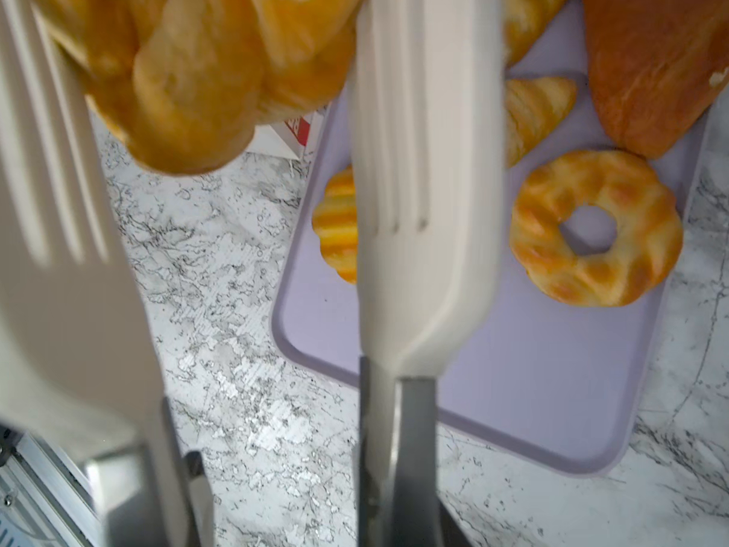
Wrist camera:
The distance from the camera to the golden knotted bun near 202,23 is 7 centimeters.
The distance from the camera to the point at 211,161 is 8 centimeters.
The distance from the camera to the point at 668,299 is 33 centimeters.
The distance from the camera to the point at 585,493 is 33 centimeters.
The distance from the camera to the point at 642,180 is 30 centimeters.
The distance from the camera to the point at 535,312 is 33 centimeters.
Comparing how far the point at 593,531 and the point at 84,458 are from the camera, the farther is the point at 593,531.
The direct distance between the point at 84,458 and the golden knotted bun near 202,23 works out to 7 centimeters.
